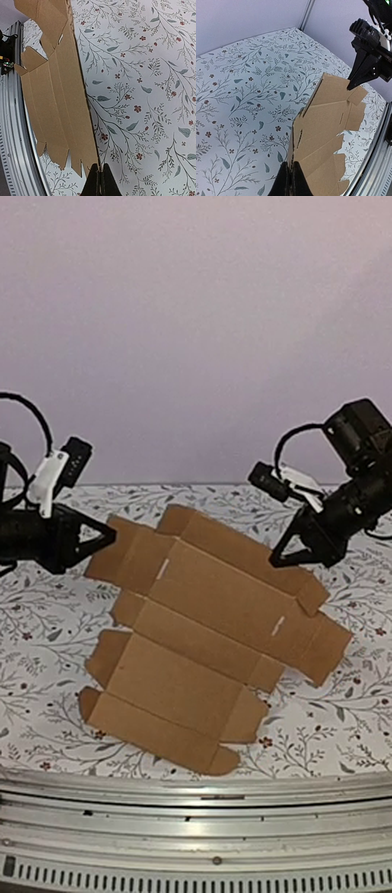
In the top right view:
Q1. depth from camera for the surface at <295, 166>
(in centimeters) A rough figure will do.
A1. 8

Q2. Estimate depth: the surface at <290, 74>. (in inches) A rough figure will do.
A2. 21

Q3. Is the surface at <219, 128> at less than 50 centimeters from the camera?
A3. Yes.

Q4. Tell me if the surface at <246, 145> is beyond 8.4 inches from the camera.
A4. Yes.

